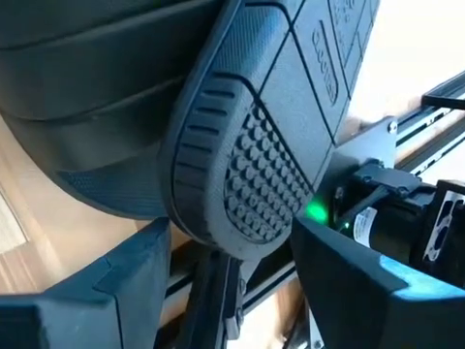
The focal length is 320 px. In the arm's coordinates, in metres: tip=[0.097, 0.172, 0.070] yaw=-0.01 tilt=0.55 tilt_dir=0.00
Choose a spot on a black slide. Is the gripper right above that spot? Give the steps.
Black slide: pixel (258, 165)
Spot straight below the gripper: (236, 230)
Gap right in the picture ≈ 0.004 m
Gap up in the picture ≈ 0.024 m
Picture right, in the arm's axes = (cos(yaw), sin(yaw)) = (cos(-0.01), sin(-0.01)) = (1.000, -0.010)
Picture up, in the arm's axes = (-sin(yaw), cos(yaw)) = (0.010, 1.000)
Move = gap right × picture right + gap up × picture up = 0.004 × (1.000, -0.010) + 0.024 × (0.010, 1.000) = (0.004, 0.024) m
New position = tip + move = (0.097, 0.172) + (0.004, 0.024) = (0.101, 0.196) m
Length of the move = √(0.004² + 0.024²) = 0.024 m
Lined up (within 0.02 m)? 0.024 ≥ 0.02, so no
